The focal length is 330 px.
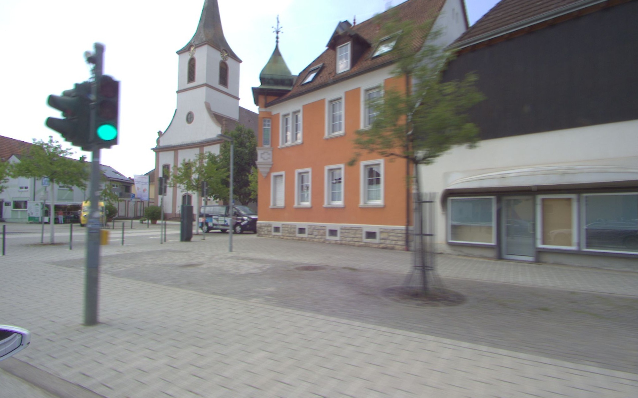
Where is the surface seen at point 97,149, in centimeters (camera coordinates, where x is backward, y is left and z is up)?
(-427, 291, 71)

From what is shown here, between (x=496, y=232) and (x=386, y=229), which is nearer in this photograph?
(x=496, y=232)

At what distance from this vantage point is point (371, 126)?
5.68m

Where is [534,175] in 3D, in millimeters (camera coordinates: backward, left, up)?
(-9570, -6316, 819)

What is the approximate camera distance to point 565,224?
9.74 metres

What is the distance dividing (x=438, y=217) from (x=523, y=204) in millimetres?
2763

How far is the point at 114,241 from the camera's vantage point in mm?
16526

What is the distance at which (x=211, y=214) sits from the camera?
23695 mm

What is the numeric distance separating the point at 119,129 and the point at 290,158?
14.3m

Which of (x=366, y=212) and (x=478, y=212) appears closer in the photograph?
(x=478, y=212)

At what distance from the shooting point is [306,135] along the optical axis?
17.4 metres

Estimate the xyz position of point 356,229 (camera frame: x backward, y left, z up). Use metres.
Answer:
(-14.93, -1.69, -1.09)

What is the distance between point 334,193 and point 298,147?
11.3 feet

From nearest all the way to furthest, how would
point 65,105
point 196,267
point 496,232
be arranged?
point 65,105 → point 196,267 → point 496,232

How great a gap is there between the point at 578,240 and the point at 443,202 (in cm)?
413

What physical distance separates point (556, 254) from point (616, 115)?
13.3 ft

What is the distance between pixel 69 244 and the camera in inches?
572

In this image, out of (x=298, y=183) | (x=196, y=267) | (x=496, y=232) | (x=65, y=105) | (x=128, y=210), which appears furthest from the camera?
(x=128, y=210)

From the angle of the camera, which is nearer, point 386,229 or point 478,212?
point 478,212

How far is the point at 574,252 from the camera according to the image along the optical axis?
9.38 m

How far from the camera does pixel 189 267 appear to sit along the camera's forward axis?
338 inches

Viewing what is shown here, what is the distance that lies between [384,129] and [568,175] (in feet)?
22.9

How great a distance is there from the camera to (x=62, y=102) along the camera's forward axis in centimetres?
388
